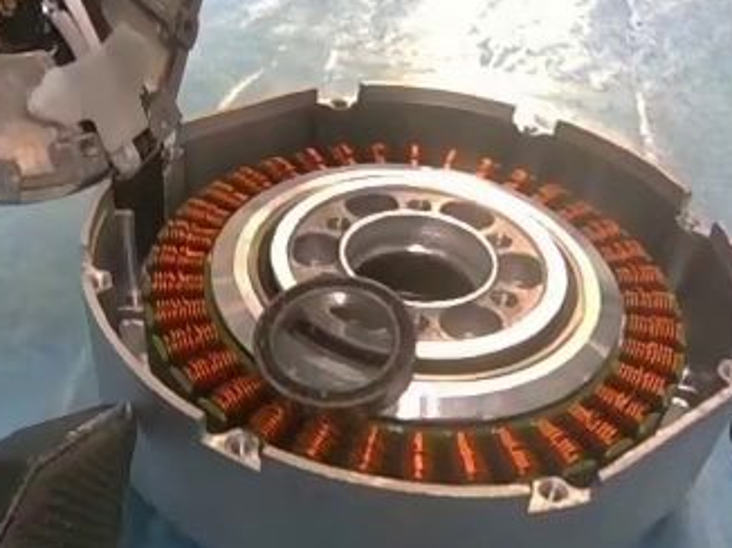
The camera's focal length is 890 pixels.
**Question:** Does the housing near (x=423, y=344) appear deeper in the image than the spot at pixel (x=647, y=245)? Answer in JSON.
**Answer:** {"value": false}

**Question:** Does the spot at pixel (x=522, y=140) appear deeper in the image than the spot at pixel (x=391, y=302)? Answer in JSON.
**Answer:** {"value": true}

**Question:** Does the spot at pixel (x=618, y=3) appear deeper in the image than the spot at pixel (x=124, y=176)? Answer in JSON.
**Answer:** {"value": true}

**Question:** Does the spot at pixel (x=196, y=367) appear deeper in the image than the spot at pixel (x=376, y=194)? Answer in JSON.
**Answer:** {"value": false}

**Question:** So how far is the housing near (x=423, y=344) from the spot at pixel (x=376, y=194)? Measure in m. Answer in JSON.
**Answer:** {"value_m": 0.033}

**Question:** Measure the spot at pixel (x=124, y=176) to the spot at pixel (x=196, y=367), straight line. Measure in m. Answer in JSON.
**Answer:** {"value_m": 0.034}

